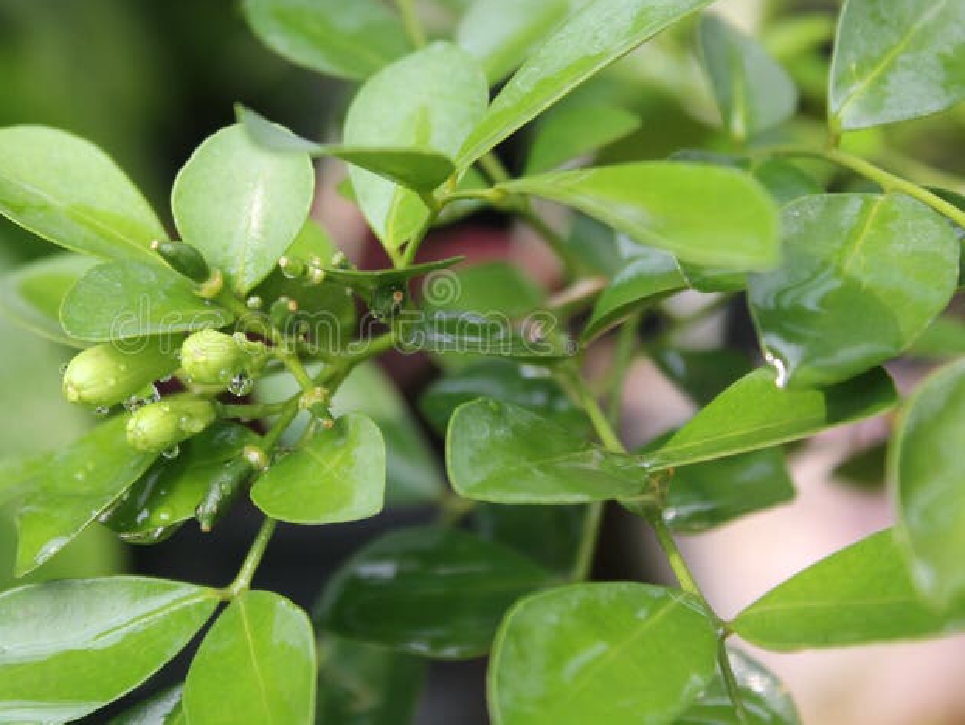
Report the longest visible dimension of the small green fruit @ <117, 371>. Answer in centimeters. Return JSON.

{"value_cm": 1}

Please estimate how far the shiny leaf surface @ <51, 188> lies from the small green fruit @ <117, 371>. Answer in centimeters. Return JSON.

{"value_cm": 2}

